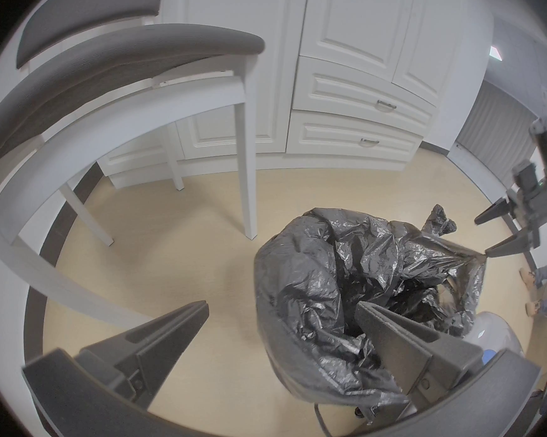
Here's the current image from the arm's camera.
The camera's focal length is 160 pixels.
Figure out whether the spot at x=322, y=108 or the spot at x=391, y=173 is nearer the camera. the spot at x=322, y=108
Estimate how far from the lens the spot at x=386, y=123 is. 571mm
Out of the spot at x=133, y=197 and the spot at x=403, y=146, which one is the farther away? the spot at x=403, y=146
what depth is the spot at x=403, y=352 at 43mm
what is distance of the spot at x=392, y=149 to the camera 697mm
